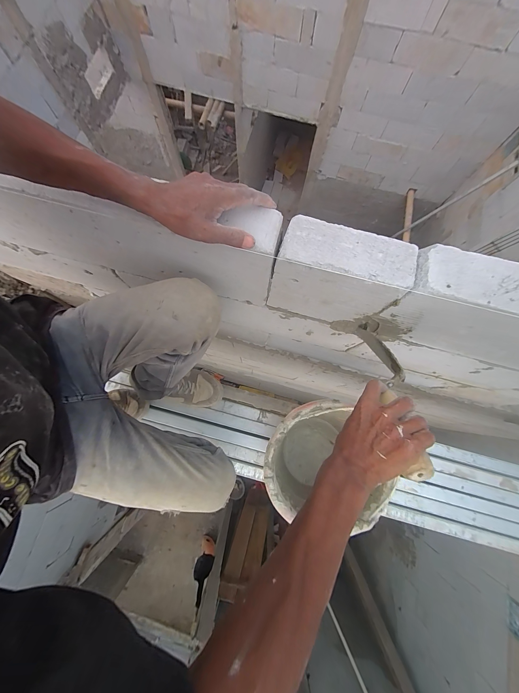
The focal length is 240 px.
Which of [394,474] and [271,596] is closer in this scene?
[271,596]

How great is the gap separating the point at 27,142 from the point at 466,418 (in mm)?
2197

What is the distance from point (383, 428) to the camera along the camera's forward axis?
0.279 m

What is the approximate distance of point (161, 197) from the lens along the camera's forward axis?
28.7 cm

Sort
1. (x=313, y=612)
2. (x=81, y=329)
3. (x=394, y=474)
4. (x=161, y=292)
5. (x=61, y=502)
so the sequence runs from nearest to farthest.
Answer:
(x=313, y=612) < (x=394, y=474) < (x=161, y=292) < (x=81, y=329) < (x=61, y=502)

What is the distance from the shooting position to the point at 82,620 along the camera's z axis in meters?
0.167

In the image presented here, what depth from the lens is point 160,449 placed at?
0.486m

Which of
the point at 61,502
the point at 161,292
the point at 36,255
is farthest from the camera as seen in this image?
the point at 61,502

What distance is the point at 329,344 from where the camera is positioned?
0.675 meters

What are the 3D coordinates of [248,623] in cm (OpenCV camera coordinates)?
(-0.8, 21.1, 18.5)

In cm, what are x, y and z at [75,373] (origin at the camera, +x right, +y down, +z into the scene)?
(-31.7, 4.7, 41.8)

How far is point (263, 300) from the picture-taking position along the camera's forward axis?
493 mm

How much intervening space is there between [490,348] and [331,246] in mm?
372

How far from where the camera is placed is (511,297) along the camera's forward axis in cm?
32.5

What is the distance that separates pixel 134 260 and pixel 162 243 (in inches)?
4.74

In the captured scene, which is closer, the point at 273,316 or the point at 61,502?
the point at 273,316

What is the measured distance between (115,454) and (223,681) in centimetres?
37.4

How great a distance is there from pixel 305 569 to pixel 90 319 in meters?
0.445

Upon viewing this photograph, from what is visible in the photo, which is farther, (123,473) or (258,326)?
(258,326)

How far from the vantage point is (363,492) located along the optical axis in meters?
0.257

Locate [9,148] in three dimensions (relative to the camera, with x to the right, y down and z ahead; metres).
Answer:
(-0.267, -0.210, 0.259)

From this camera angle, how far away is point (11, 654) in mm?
137

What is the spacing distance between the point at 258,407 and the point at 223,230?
0.574 metres
